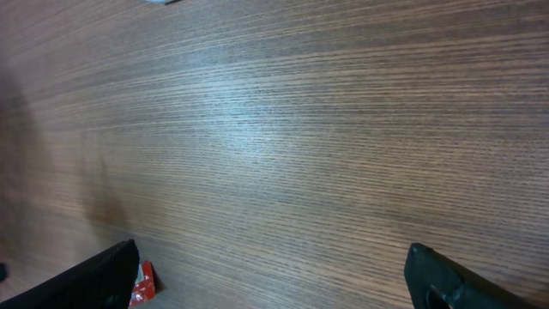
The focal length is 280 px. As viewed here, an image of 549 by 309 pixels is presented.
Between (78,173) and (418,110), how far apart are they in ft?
1.134

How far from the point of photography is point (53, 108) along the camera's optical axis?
1.090 feet

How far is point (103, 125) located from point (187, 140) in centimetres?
11.9

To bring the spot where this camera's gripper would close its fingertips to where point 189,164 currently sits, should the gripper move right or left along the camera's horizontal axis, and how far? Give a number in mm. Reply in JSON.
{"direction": "left", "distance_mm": 70}

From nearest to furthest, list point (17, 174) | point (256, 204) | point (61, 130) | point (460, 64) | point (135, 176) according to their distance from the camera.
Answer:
point (460, 64)
point (256, 204)
point (135, 176)
point (61, 130)
point (17, 174)

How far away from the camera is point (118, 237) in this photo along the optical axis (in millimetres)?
286

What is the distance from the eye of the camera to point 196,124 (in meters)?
0.228

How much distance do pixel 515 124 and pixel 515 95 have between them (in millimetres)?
14

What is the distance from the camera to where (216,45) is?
0.214 meters

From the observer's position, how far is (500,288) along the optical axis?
0.064m

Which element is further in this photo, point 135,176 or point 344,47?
point 135,176

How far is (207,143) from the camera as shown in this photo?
22.4 cm

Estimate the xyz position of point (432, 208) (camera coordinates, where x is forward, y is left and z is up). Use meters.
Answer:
(0.153, -0.089, -0.030)

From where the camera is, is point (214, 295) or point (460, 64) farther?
point (214, 295)

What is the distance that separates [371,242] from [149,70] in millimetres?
229

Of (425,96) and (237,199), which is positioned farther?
(237,199)

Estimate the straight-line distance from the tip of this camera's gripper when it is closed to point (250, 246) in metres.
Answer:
0.122

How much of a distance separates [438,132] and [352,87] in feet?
0.177

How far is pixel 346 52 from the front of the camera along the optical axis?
169 mm

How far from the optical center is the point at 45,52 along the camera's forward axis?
1.095ft

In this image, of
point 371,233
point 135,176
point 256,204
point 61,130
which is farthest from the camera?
point 61,130

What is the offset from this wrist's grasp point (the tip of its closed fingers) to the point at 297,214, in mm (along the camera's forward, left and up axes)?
(96, -18, -7)

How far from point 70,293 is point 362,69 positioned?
0.541 ft

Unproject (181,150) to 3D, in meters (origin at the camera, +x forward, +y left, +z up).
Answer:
(0.237, 0.077, 0.002)

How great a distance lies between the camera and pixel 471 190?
0.472 feet

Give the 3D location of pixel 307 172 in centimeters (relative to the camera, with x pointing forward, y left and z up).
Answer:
(18.6, -2.4, -1.2)

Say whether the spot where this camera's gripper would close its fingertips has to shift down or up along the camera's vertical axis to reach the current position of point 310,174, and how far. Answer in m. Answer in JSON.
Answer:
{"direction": "up", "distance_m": 0.021}
